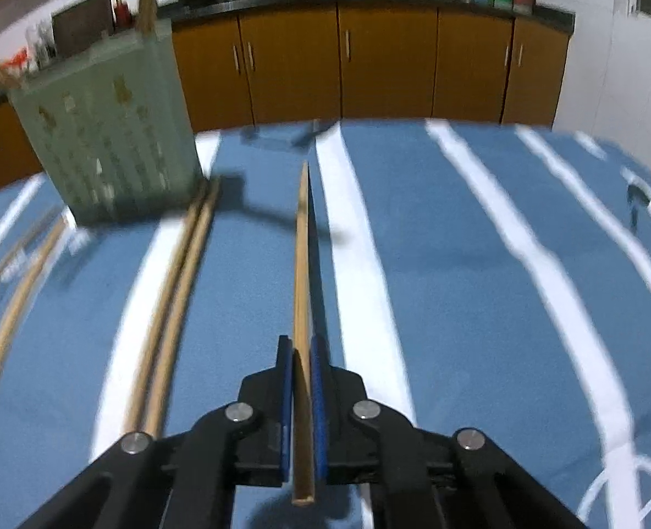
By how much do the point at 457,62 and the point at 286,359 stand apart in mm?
1545

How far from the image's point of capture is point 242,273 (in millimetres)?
208

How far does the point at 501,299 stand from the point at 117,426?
9.00 inches

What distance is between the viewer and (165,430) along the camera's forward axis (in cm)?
13.6

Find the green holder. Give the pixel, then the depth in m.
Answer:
(111, 130), 0.194 m

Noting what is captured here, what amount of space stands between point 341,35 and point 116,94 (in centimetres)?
123.5

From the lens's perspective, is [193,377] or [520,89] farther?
[520,89]

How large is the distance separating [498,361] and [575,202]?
0.216m

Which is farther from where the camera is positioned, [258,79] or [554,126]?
[554,126]

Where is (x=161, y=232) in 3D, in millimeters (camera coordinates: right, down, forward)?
(-126, -25, 240)

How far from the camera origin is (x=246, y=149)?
0.326 meters

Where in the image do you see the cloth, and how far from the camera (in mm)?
(468, 262), 210 mm

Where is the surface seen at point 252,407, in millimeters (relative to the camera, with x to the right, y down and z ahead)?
(-17, 34, 75)

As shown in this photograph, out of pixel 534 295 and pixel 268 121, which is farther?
pixel 268 121

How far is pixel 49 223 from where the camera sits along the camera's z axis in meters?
0.261

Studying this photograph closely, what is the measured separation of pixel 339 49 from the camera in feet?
3.781

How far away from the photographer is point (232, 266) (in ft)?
0.697

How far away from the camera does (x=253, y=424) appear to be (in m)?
0.070

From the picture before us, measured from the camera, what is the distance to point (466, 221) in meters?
0.240
